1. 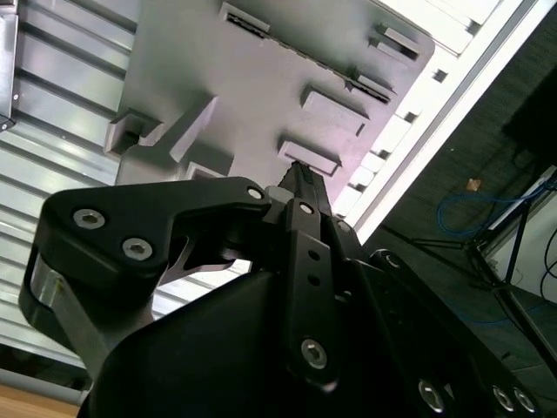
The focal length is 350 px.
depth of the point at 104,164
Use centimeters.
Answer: It's 33.9 cm away.
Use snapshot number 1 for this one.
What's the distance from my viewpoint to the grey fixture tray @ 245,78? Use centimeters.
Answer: The camera is 28.4 cm from the grey fixture tray @ 245,78.
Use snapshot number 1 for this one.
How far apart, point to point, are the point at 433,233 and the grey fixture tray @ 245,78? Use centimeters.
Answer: approx 128.3 cm
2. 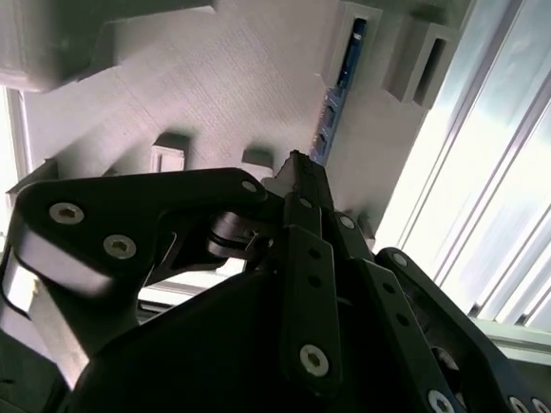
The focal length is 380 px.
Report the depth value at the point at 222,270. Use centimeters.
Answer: It's 26.3 cm away.
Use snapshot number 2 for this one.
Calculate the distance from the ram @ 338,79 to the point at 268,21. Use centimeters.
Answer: approx 4.4 cm
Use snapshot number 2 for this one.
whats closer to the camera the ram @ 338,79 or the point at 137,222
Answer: The point at 137,222, by the look of it.
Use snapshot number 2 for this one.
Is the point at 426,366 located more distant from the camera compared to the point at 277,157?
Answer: No.
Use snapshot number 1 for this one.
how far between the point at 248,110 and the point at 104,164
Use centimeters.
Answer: They're about 15.7 cm apart.
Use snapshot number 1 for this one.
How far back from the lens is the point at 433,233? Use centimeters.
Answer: The depth is 136.9 cm.
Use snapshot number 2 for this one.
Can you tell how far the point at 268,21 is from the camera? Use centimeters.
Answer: Depth: 17.6 cm.
